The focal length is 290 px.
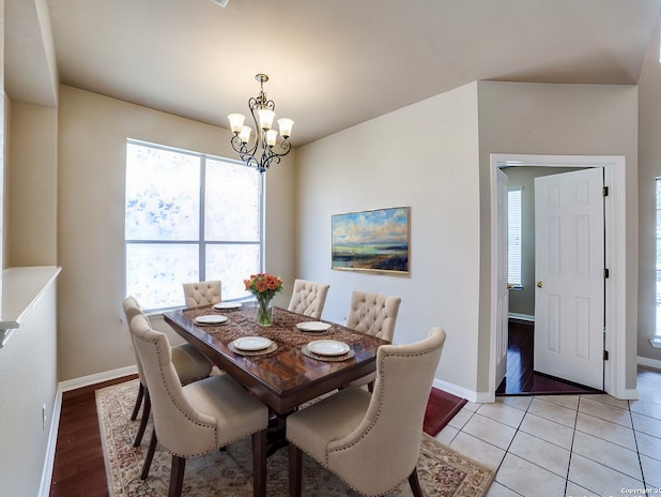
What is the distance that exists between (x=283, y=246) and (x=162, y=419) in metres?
3.26

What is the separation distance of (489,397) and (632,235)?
1954 millimetres

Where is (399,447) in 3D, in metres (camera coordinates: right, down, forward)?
(0.31, 0.89, 1.32)

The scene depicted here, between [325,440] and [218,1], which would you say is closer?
[325,440]

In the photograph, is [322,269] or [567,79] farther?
[322,269]

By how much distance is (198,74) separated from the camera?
2.62m

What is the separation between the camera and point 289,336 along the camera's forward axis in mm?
2075

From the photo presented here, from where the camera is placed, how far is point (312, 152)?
4444 millimetres

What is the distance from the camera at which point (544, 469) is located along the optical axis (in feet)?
6.14

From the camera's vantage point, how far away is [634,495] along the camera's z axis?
1.68 metres

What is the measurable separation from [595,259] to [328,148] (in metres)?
3.31

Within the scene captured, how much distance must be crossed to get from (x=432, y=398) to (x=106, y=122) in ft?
14.1

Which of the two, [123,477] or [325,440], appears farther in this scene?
[123,477]

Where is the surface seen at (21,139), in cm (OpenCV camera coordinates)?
(-259, -91, 243)

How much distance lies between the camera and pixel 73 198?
287 centimetres

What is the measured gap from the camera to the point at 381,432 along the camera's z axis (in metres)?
1.27

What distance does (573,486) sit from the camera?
5.70ft

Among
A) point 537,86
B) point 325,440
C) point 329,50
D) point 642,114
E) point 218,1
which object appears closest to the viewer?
point 325,440

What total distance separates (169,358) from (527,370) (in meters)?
3.66

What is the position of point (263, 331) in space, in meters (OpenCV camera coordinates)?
(-0.50, 0.62, 2.18)

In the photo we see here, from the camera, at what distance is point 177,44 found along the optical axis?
2.20m

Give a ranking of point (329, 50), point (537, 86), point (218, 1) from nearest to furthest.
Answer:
1. point (218, 1)
2. point (329, 50)
3. point (537, 86)

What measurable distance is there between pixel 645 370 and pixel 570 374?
116 cm
